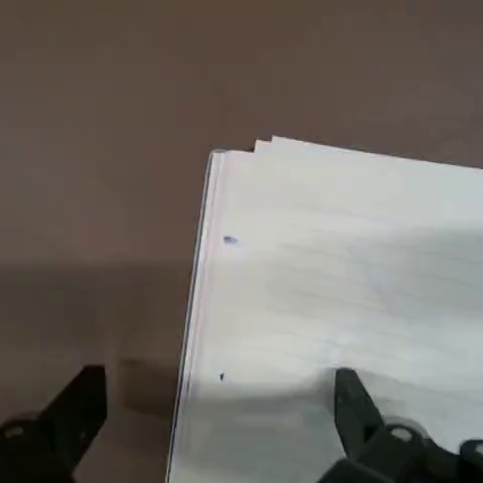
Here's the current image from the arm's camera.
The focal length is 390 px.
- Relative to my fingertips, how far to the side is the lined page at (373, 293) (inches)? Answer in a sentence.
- It's 2 inches right.
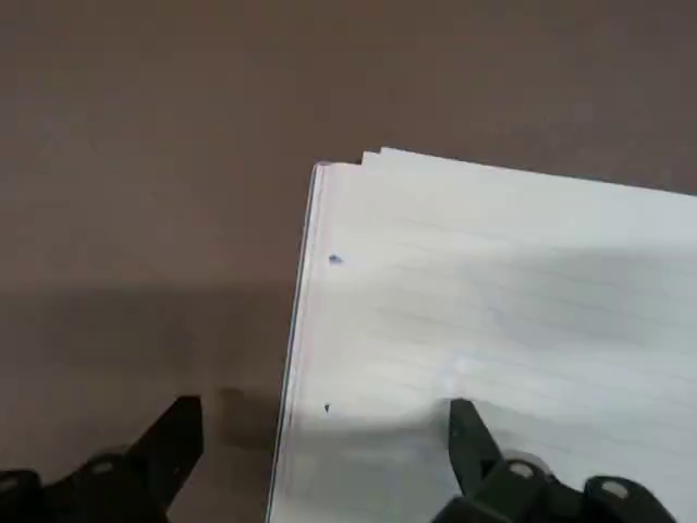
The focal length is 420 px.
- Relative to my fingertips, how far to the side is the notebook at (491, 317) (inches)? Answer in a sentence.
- It's 2 inches right.
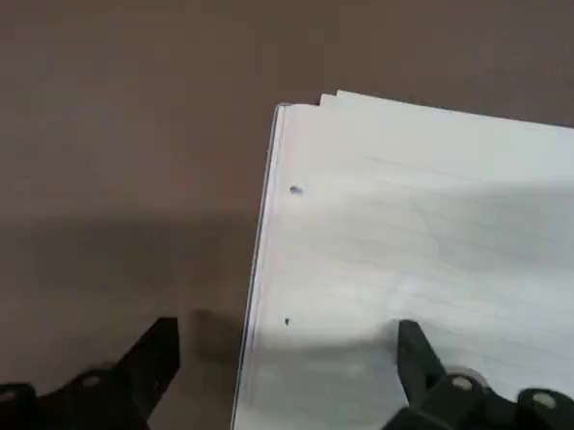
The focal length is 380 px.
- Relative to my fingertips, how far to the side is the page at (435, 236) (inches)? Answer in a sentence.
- It's 2 inches right.
